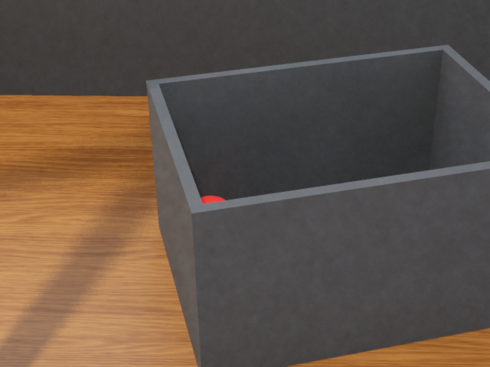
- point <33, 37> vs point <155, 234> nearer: point <155, 234>
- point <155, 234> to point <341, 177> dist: 0.267 meters
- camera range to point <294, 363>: 0.938 meters
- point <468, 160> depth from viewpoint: 1.086 meters
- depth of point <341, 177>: 1.179 meters
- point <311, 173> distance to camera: 1.164 meters
